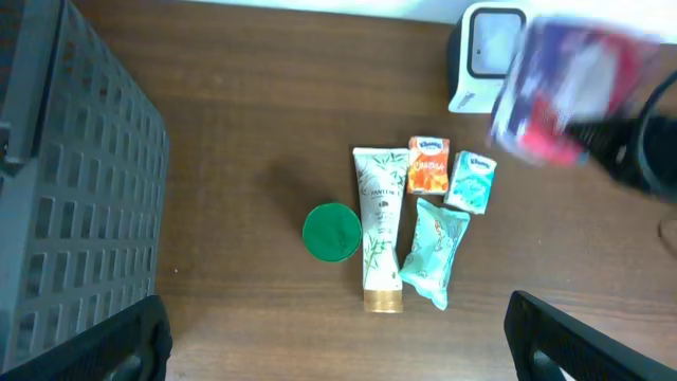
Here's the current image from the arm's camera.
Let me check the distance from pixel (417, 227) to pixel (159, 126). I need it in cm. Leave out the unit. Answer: 35.1
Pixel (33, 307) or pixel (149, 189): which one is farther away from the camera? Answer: pixel (149, 189)
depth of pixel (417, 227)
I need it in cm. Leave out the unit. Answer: 44.2
